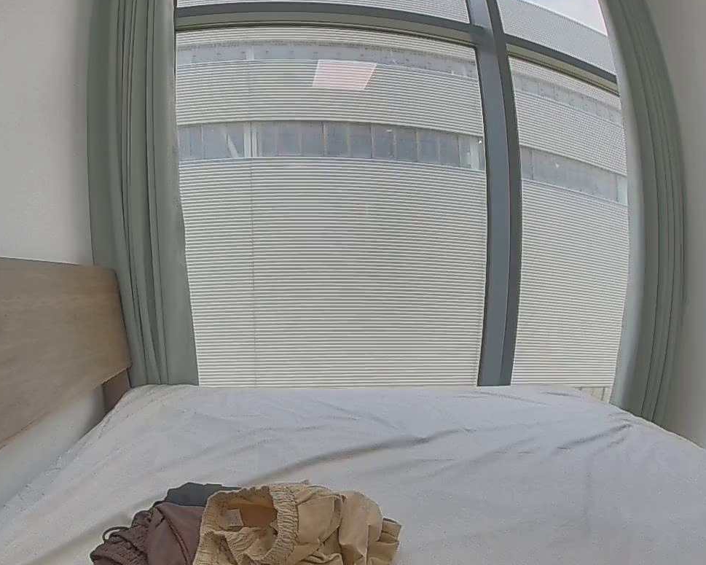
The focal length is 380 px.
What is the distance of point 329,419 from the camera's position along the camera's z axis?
42.28 inches

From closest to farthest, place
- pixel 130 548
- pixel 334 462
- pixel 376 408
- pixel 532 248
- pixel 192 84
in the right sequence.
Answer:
1. pixel 130 548
2. pixel 334 462
3. pixel 376 408
4. pixel 192 84
5. pixel 532 248

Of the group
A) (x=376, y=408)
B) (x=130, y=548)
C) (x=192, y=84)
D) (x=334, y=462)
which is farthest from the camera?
(x=192, y=84)

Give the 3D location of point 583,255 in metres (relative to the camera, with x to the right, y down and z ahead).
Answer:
(1.149, -0.182, 1.858)

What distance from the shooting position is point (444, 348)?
1.768 m

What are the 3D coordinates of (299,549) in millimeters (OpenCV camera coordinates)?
(-48, 300, 358)

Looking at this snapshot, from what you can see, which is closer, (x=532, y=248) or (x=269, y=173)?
(x=269, y=173)

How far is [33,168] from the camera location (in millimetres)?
849

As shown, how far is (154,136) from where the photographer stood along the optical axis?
4.213 ft

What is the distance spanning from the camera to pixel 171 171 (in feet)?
4.329

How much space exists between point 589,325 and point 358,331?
1204 millimetres

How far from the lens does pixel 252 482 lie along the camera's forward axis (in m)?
0.648

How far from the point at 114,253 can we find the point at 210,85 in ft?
2.787

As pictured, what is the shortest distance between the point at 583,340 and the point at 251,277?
5.394 feet

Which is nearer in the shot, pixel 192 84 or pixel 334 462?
pixel 334 462

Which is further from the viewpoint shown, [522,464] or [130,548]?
[522,464]

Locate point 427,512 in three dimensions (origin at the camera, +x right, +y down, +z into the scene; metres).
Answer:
(0.154, 0.399, 0.608)

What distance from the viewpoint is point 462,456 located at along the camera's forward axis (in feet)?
2.861

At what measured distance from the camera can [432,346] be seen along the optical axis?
1.751m

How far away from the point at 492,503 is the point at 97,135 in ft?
5.593

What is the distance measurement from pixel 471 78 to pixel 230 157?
4.024 feet

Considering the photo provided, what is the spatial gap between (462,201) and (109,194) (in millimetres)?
1492

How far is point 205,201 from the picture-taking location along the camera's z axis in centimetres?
151.9
